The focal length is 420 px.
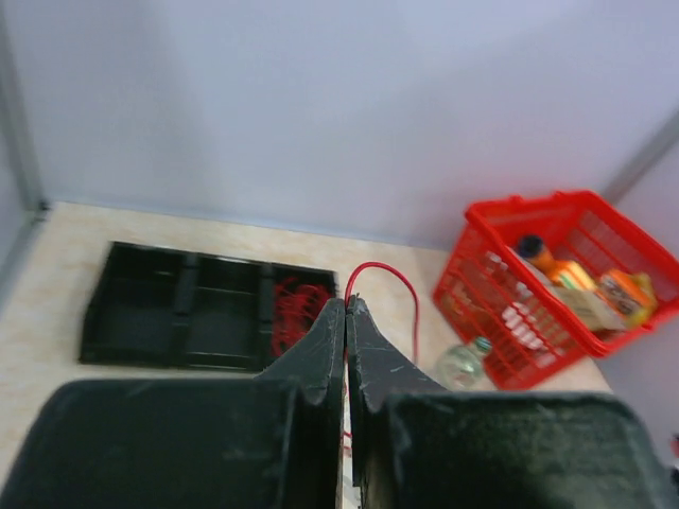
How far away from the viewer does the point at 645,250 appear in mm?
868

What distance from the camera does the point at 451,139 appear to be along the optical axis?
814 millimetres

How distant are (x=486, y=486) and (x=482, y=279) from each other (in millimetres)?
749

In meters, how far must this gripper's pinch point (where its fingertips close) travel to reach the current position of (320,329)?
0.04

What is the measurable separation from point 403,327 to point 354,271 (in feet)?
0.47

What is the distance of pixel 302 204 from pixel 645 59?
0.70m

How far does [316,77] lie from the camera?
0.68 metres

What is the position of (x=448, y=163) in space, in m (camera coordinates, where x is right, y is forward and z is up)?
(0.214, 0.857, 0.189)

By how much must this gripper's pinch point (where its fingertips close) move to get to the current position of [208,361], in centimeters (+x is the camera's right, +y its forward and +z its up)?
(-19.6, 44.2, -13.2)

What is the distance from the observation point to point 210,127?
716mm

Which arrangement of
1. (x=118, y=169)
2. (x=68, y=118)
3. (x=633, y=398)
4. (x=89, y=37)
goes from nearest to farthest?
1. (x=89, y=37)
2. (x=68, y=118)
3. (x=118, y=169)
4. (x=633, y=398)

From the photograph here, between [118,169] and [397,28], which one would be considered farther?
[118,169]

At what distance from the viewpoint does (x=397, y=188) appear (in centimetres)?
88.2

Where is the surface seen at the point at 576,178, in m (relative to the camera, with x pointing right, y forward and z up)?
(0.535, 0.949, 0.177)

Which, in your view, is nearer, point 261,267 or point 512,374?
point 261,267

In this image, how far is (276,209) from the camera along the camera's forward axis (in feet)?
2.85

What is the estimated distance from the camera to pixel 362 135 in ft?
2.54

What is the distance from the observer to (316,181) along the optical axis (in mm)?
836

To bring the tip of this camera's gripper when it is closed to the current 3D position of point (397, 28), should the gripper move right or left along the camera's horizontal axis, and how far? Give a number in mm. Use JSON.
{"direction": "right", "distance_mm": 81}

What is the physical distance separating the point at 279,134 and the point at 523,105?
0.47 metres

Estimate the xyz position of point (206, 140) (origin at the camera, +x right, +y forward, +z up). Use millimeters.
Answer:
(-245, 731, 203)

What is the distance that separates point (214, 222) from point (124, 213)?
0.17 meters

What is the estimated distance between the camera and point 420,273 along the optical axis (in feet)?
3.06

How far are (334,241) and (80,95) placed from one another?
20.76 inches

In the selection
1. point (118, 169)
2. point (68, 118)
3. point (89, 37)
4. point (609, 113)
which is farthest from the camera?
point (609, 113)

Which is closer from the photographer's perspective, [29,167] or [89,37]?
[89,37]

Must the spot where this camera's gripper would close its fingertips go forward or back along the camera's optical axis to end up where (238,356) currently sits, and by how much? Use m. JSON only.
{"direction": "forward", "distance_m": 0.451}
